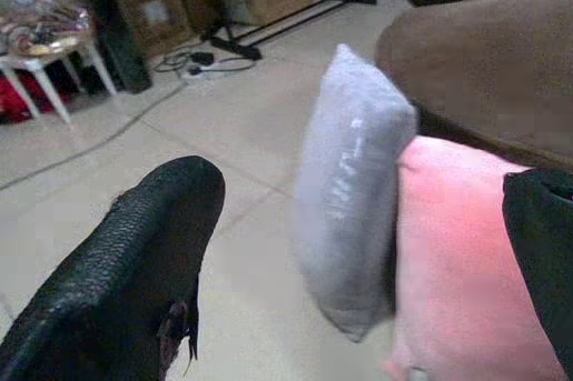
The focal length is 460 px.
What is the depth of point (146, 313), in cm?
6.6
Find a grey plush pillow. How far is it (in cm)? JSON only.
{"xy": [363, 122], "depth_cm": 58.4}
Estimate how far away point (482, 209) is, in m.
0.465
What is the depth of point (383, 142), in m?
0.577
